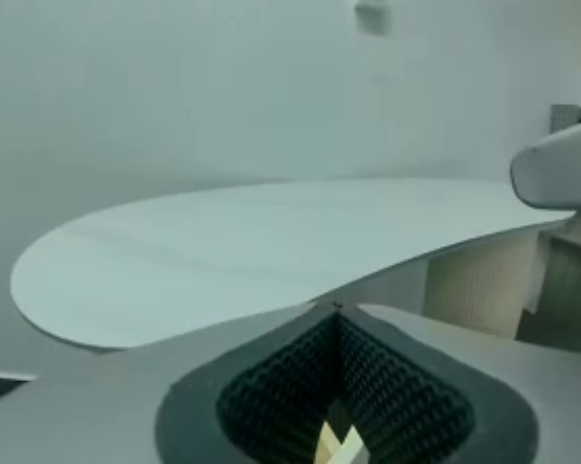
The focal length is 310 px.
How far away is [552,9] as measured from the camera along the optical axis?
908mm

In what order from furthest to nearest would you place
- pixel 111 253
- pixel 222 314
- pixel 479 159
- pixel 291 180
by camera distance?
pixel 479 159
pixel 291 180
pixel 111 253
pixel 222 314

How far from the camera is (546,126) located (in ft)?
3.644

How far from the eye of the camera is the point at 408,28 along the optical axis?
822mm

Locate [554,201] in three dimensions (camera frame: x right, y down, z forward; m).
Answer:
(0.084, -0.005, 0.082)

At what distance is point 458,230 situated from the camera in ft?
1.726

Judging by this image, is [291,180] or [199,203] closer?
[199,203]

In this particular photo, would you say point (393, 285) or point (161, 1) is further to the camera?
point (393, 285)

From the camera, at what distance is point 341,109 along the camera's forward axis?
875 mm

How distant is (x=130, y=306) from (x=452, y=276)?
677mm

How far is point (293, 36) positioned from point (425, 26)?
1.538 feet

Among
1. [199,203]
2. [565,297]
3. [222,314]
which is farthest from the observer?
[565,297]

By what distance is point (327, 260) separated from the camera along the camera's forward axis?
17.90 inches

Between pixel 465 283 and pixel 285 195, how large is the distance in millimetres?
490

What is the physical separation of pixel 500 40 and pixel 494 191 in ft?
2.266

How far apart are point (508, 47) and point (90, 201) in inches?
61.55

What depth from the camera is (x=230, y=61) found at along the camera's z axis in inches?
29.90

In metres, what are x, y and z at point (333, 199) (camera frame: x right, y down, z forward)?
(0.102, -0.076, 0.751)

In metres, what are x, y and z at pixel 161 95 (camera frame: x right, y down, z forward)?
(-0.348, -0.343, 0.754)

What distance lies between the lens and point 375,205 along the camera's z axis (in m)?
0.694

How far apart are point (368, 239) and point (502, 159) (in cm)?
97.7

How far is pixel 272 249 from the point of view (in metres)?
0.495

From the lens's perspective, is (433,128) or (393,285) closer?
(433,128)
